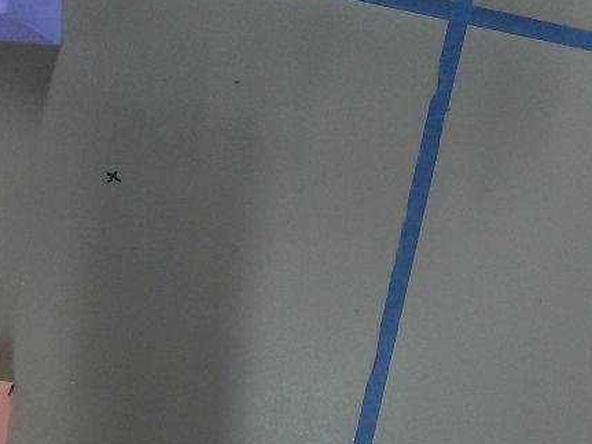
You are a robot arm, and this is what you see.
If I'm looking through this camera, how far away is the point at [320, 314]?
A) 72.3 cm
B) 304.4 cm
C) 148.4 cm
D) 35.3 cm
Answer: D
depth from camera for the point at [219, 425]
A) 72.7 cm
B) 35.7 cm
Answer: B
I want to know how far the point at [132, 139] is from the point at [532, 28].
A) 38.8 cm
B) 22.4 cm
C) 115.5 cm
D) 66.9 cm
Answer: B
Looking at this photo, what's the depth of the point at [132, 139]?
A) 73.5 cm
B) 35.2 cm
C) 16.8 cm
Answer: B
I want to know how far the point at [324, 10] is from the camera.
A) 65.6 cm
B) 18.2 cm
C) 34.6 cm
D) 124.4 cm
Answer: C
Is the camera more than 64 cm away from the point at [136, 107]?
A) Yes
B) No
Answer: B
